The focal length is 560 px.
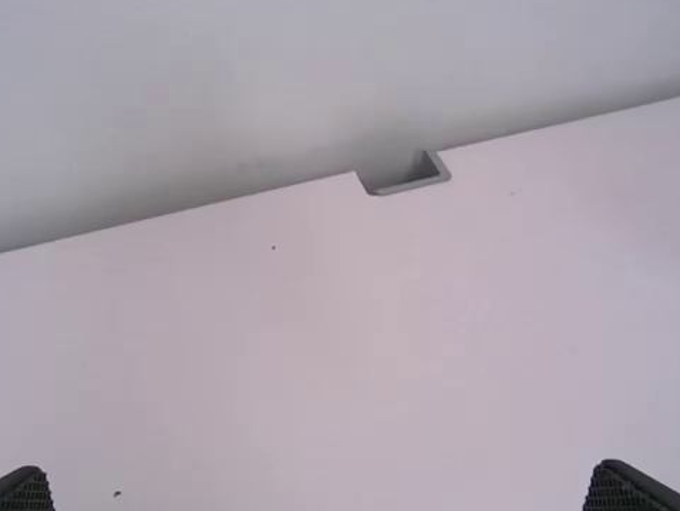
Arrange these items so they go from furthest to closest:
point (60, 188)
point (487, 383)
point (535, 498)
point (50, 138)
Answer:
1. point (60, 188)
2. point (50, 138)
3. point (487, 383)
4. point (535, 498)

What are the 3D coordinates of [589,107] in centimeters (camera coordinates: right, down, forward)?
(21.5, -12.7, 49.5)

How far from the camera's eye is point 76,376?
0.992 feet

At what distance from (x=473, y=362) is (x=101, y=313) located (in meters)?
0.223

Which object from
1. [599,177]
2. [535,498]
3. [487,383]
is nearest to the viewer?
[535,498]

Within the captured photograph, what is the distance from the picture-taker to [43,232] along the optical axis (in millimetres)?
386

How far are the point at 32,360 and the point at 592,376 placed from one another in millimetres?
321

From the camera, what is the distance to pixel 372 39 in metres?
0.369

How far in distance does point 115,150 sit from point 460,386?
0.261 metres

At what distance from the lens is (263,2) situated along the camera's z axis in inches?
12.81

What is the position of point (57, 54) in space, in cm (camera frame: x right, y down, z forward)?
(-15.5, -11.0, 30.4)

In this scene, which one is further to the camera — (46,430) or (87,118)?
(87,118)

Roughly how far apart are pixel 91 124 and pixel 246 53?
0.345 feet

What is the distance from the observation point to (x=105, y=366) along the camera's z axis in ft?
1.008

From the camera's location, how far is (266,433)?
0.939 feet

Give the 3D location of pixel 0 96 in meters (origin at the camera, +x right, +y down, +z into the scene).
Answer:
(-0.191, -0.090, 0.309)

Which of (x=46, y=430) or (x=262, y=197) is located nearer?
(x=46, y=430)

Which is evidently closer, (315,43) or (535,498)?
(535,498)

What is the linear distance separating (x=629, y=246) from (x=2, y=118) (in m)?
0.403

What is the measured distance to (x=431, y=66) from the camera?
40.2 cm

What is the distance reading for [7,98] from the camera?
0.311 m

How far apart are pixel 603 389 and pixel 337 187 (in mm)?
218

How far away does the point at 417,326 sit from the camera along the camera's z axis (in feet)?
1.095
